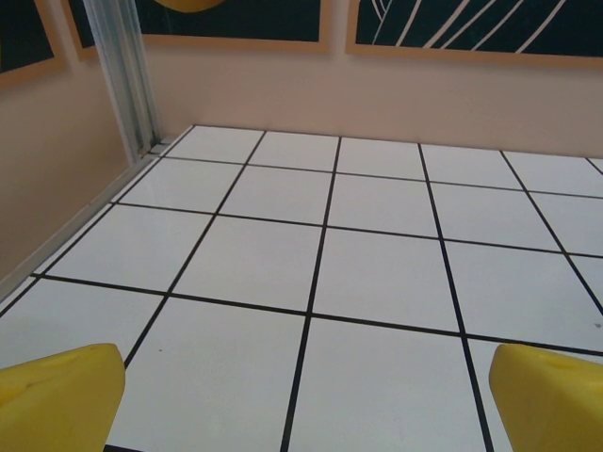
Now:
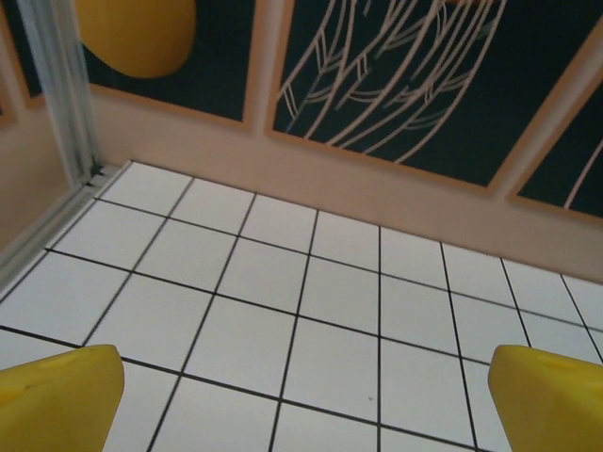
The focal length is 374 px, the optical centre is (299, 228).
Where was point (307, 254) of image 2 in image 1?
[425, 181]
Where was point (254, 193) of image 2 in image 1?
[339, 136]
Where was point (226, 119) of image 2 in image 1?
[299, 42]
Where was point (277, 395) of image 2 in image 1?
[457, 328]
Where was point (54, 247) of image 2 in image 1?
[119, 200]
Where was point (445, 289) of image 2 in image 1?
out of view
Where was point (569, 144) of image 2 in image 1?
out of view
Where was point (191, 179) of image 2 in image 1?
[263, 132]
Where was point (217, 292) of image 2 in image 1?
[327, 224]
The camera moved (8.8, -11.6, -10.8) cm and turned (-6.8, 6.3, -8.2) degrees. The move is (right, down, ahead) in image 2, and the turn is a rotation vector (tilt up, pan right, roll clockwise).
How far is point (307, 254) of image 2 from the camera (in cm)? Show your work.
Match in image 1: (425, 181)
Lens distortion: small
Corrected for the turn = (425, 181) rotated by (6.8, -6.3, 8.2) degrees = (391, 153)
Disparity in y = 153 - 254 = -101 px
Pixels from centre = 153 - 228 = -75 px
Depth = (focal length · move down - pixels from centre · move ahead) / disparity = (374 · (-11.6) - (-75) · (-10.8)) / (-101) = (-4338.4 - 810) / (-101) = -5148.4 / (-101) = 51.0 cm
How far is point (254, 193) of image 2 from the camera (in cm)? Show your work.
Match in image 1: (339, 136)
Lens distortion: small
Corrected for the turn = (339, 136) rotated by (6.8, -6.3, 8.2) degrees = (315, 92)
Disparity in y = 92 - 193 = -101 px
Pixels from centre = 92 - 228 = -136 px
Depth = (focal length · move down - pixels from centre · move ahead) / disparity = (374 · (-11.6) - (-136) · (-10.8)) / (-101) = (-4338.4 - 1468.8) / (-101) = -5807.2 / (-101) = 57.5 cm
